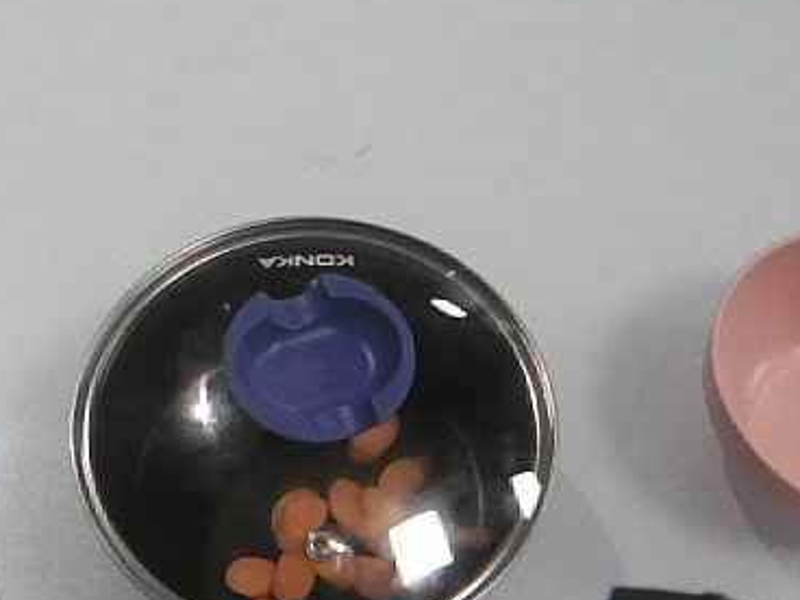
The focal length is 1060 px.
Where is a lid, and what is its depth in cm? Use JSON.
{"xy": [316, 425], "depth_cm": 32.8}
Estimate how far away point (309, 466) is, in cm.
36.7
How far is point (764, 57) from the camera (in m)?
0.557
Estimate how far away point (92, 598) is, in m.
0.442
